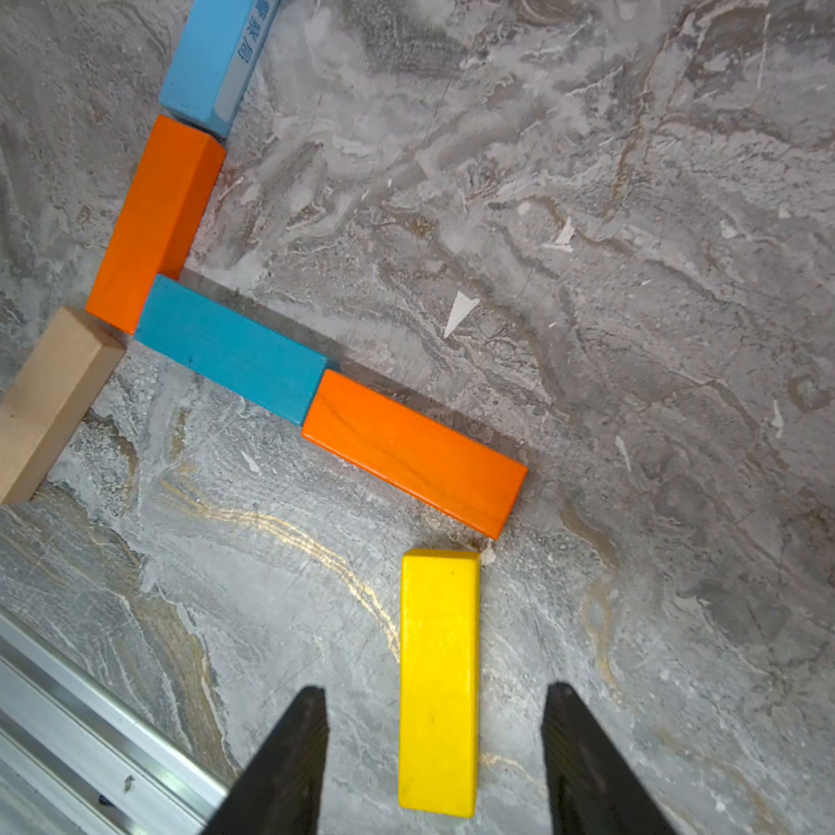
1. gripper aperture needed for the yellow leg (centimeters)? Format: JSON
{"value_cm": 3.1}
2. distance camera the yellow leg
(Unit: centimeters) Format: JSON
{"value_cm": 18.9}
